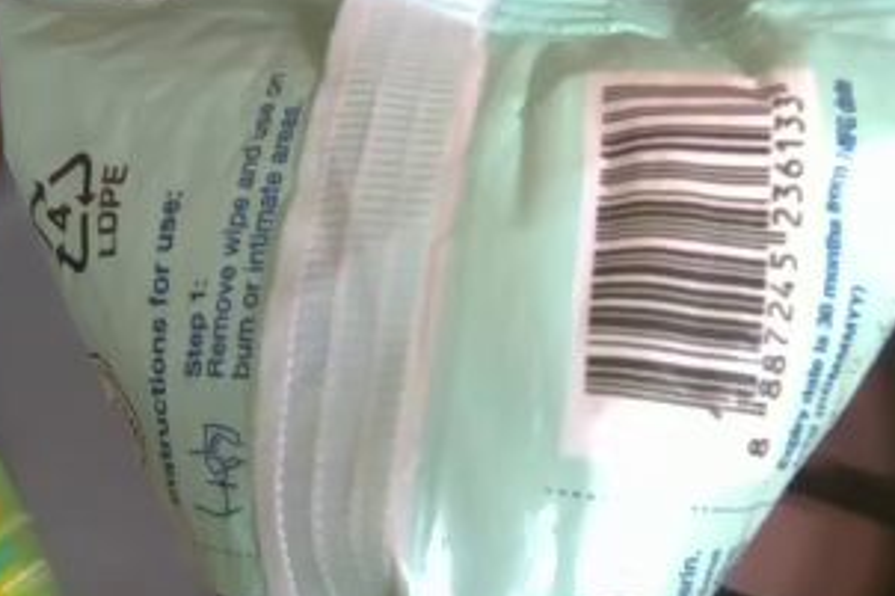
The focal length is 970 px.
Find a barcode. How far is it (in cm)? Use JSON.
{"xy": [689, 220], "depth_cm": 6.6}
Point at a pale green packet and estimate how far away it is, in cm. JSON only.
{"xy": [638, 179], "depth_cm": 6.7}
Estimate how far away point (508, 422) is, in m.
0.07
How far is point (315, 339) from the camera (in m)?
0.07
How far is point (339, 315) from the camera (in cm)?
6.8
